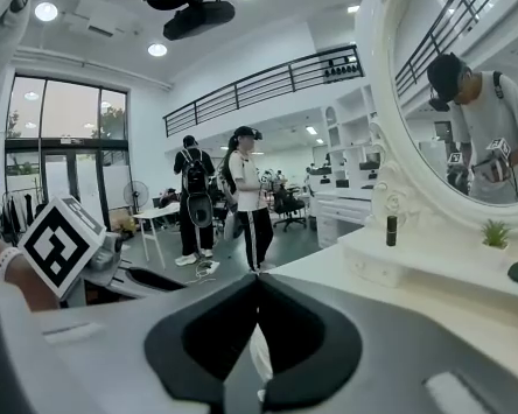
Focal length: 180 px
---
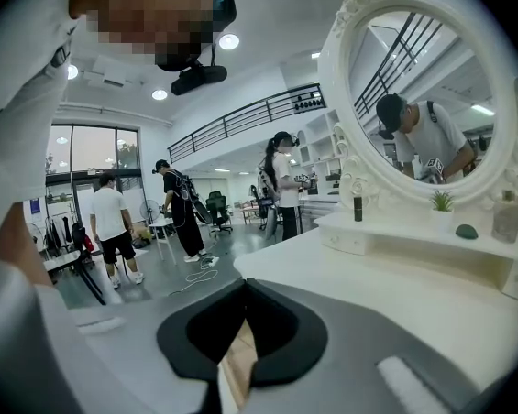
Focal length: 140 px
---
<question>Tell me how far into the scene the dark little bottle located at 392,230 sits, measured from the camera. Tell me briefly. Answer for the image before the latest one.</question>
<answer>0.38 metres, roughly.</answer>
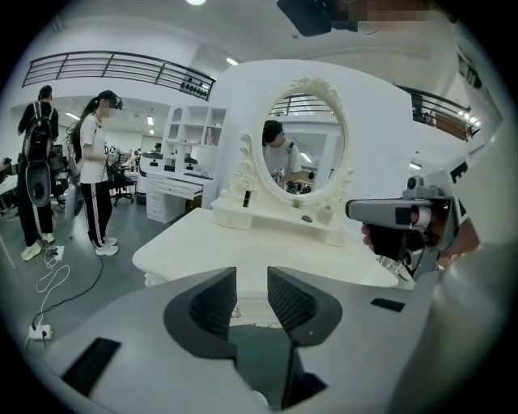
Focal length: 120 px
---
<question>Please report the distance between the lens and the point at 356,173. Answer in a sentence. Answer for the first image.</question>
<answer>It's roughly 2.14 metres from the lens.</answer>
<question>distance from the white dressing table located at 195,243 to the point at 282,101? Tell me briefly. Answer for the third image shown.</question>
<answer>Roughly 0.76 metres.</answer>
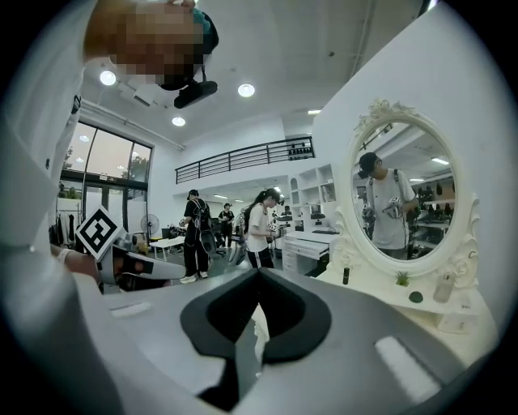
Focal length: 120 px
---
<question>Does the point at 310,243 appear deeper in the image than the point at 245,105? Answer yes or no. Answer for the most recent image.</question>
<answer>No</answer>
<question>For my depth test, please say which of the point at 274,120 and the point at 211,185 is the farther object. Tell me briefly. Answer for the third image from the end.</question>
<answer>The point at 211,185.</answer>
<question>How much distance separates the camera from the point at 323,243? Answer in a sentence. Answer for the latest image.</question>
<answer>It's about 1.56 metres away.</answer>
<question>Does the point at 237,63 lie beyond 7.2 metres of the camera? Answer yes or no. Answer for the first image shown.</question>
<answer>No</answer>
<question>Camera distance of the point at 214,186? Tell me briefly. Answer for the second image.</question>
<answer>Close to 5.52 metres.</answer>
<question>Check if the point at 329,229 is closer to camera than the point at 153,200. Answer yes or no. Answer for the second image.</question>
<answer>Yes</answer>
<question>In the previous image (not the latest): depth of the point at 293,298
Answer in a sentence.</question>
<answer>Its depth is about 0.07 metres.</answer>
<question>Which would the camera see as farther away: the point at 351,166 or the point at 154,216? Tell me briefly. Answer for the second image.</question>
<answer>The point at 154,216, by depth.</answer>
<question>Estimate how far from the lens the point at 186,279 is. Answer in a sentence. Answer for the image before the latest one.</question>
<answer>The point at 186,279 sits about 0.08 metres away.</answer>
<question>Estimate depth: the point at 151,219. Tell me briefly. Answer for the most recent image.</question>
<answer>Close to 3.84 metres.</answer>
